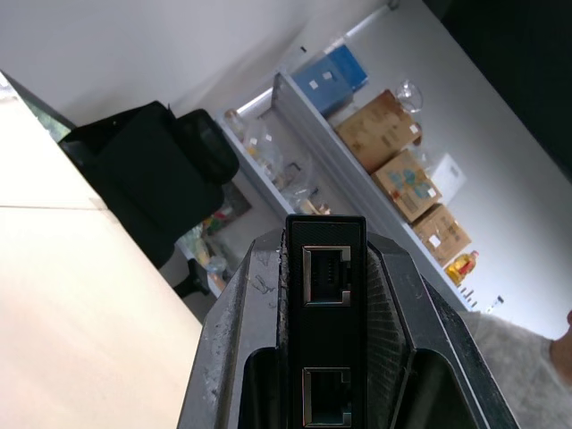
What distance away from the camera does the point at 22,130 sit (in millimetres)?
518

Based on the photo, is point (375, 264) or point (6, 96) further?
point (6, 96)

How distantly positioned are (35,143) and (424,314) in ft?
2.072

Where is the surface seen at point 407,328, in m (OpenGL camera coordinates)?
(0.021, -0.020, -0.061)

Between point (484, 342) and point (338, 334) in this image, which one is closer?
point (338, 334)

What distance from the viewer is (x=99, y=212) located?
0.575 m

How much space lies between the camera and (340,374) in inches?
3.05

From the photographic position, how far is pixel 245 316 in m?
0.063

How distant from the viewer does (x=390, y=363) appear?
0.213ft

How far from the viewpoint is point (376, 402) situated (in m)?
0.073

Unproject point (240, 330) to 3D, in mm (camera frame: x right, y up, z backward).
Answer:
(-8, -20, -61)

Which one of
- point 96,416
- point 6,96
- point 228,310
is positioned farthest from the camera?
point 6,96

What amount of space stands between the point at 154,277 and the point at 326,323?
0.581 meters

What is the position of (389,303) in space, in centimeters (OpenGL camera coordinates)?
(1.9, -1.7, -6.6)

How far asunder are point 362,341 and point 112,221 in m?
0.608

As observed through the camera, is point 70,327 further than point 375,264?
Yes

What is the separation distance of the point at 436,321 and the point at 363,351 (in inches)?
0.84

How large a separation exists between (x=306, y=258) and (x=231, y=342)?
27 millimetres

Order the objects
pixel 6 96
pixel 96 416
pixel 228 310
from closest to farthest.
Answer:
pixel 228 310 < pixel 96 416 < pixel 6 96

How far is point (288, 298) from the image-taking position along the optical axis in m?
0.078

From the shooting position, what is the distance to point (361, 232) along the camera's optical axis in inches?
3.30

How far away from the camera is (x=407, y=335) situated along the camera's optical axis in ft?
0.199

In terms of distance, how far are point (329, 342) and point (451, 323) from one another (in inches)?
1.05
